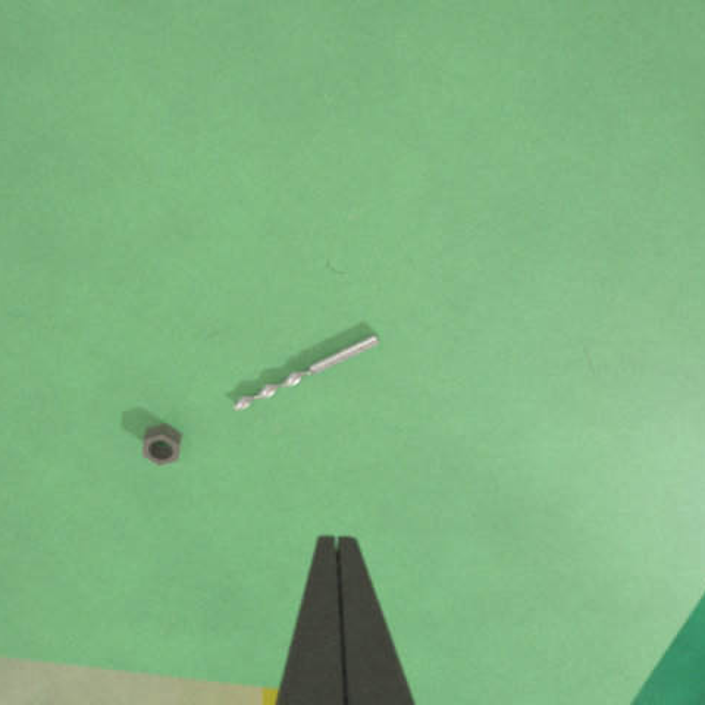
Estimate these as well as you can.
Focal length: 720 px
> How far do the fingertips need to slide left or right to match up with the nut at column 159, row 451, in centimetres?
My estimate is 5.8 centimetres to the left.
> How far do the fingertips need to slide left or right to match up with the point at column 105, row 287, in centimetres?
My estimate is 7.0 centimetres to the left.
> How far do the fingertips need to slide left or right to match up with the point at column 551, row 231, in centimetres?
My estimate is 6.7 centimetres to the right.
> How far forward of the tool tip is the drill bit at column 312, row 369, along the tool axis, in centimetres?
10.3 centimetres along the approach axis.
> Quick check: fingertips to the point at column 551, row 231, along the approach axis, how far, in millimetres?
Approximately 107 millimetres.
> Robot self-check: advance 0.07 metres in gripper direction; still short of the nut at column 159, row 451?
Yes
